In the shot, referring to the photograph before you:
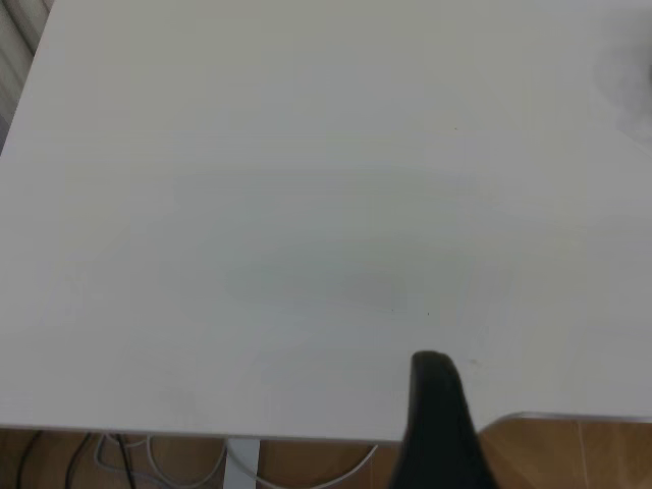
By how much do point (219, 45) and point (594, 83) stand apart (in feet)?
1.160

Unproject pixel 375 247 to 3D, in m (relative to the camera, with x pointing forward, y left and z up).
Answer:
(0.510, -0.035, 0.004)

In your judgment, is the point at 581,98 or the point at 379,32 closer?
the point at 581,98

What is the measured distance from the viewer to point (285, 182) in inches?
21.21

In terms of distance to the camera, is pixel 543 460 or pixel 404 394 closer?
pixel 404 394

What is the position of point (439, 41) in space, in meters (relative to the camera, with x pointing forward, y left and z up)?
(0.604, -0.103, 0.203)

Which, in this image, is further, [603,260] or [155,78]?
[155,78]

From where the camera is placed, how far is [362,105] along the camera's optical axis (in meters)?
0.573

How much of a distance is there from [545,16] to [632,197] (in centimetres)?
20.9

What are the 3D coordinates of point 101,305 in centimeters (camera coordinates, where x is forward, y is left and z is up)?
(49.2, 18.1, -4.2)

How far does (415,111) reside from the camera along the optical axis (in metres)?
0.569

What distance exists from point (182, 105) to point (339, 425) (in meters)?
0.323

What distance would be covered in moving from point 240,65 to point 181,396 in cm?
31.6

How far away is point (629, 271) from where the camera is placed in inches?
19.51

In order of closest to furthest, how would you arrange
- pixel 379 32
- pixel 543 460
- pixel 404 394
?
pixel 404 394 < pixel 379 32 < pixel 543 460

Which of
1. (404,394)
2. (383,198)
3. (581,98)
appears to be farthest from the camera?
(581,98)

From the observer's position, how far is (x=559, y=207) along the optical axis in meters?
0.522

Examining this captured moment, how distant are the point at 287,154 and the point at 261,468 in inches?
34.16

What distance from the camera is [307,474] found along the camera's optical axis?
1.233m

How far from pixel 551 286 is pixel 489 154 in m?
0.130

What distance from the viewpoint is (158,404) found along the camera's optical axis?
1.499ft

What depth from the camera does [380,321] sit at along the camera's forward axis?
48.2 centimetres

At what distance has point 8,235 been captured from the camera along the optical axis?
0.521m
